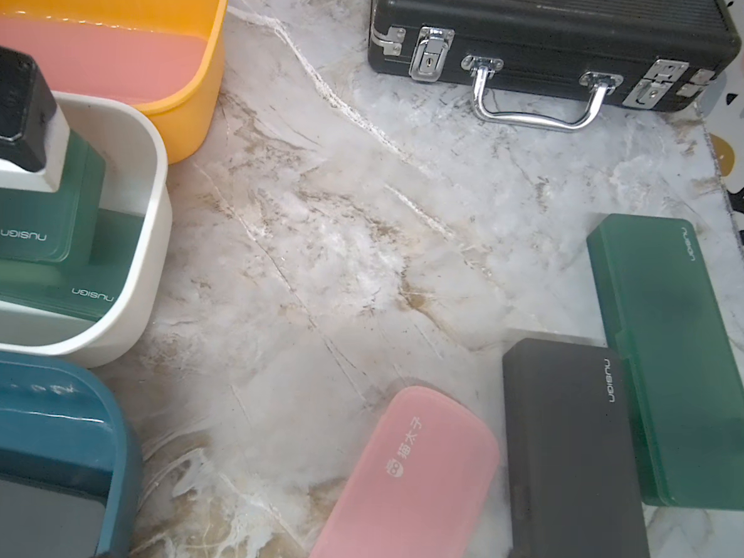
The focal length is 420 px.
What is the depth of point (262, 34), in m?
0.400
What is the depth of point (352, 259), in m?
0.323
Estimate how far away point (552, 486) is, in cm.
25.3
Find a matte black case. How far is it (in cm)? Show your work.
Pixel: (565, 20)
Endpoints: (405, 37), (738, 37)
Size in pixels = 738 − 405 = 333 px
True size ≈ 26.6 cm
Distance from the camera = focal length × true size ÷ size in pixels = 420 × 26.6 ÷ 333 = 33.5 cm
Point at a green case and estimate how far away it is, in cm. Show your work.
Pixel: (699, 454)
Endpoints: (645, 216), (712, 507)
Size in pixels = √((712 − 645)² + (507 − 216)²) = 299 px
True size ≈ 19.4 cm
Distance from the camera = focal length × true size ÷ size in pixels = 420 × 19.4 ÷ 299 = 27.3 cm
